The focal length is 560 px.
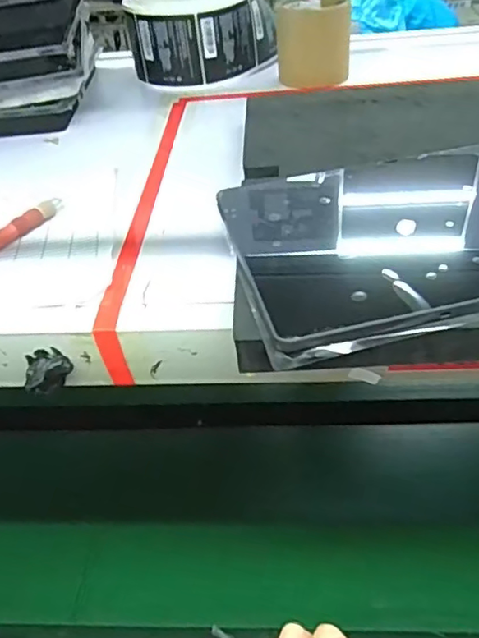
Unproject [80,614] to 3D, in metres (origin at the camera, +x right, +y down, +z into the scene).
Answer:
(-0.190, 0.354, 0.673)

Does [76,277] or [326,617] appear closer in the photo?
[76,277]

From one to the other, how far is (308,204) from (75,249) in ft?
0.60

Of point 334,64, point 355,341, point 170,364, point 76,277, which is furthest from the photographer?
point 334,64

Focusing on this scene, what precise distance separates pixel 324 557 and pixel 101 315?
19.33 inches

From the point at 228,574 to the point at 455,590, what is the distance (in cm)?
27.1

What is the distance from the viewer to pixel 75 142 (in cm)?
63.0

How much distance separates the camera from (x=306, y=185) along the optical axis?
39.6cm

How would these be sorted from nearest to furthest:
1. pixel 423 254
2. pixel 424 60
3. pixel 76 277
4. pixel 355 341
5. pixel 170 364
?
pixel 355 341 → pixel 423 254 → pixel 170 364 → pixel 76 277 → pixel 424 60

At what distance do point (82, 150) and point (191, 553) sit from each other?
0.51m

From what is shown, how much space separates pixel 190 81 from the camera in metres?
0.72

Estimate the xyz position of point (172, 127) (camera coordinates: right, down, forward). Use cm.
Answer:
(-7.4, -21.1, 62.9)

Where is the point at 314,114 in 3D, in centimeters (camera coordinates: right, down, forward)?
(7.2, -19.6, 54.3)

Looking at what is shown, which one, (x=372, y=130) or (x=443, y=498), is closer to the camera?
(x=372, y=130)

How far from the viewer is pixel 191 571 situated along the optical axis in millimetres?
710

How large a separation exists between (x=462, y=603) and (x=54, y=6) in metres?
0.79

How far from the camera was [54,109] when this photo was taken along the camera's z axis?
2.096 ft

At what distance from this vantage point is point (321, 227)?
0.35 meters

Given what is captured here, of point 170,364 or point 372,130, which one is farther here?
point 372,130

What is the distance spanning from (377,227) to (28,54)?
460 millimetres

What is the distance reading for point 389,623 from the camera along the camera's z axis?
61.9 centimetres

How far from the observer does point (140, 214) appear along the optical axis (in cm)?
47.0

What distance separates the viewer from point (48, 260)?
0.42 meters
